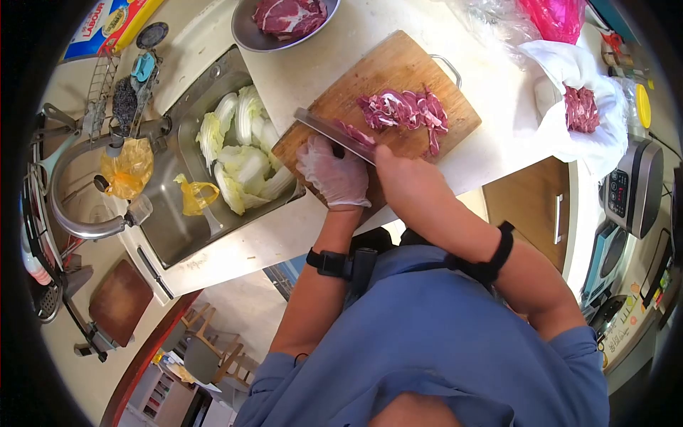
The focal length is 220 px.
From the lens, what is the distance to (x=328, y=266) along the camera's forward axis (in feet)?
1.02

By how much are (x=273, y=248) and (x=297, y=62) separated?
391 millimetres

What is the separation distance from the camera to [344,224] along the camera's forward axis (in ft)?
1.06

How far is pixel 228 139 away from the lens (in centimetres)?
46.5

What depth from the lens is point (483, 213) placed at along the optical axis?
1.27m

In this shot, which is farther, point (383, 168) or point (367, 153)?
point (367, 153)

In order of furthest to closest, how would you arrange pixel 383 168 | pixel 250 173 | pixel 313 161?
1. pixel 250 173
2. pixel 313 161
3. pixel 383 168

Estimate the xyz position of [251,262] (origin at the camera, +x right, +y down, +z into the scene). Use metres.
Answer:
(-0.252, 0.112, 0.489)

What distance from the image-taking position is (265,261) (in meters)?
0.49

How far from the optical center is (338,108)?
0.33 meters

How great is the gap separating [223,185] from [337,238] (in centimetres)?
38.1

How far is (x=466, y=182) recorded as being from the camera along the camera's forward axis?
37.6cm

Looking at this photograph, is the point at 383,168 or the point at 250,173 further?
the point at 250,173

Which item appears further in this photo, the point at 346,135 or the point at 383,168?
the point at 346,135

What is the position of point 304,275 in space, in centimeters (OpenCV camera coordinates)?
(-7.6, 8.9, 31.8)

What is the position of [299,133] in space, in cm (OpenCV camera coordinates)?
(-9.5, -14.4, 35.2)

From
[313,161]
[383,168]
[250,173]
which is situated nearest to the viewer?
[383,168]

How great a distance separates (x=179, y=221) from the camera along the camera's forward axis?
27.16 inches

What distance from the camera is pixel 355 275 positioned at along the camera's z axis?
325 mm

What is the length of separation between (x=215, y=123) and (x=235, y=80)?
11.9cm

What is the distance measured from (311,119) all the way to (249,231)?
0.934 feet

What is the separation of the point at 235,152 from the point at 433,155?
449 mm

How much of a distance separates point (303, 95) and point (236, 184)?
29.1 centimetres
